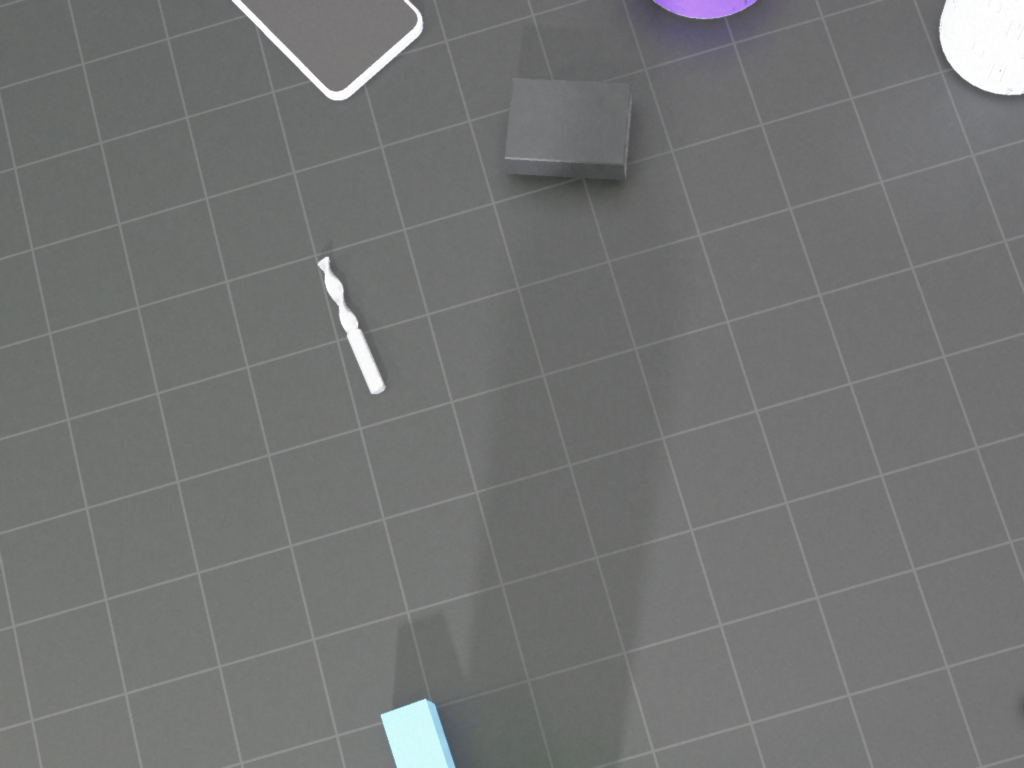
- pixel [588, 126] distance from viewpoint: 92.9 cm.
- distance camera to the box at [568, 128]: 92.9 cm.
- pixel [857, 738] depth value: 85.9 cm.
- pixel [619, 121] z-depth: 92.8 cm.
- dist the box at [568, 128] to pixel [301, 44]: 16.3 cm.
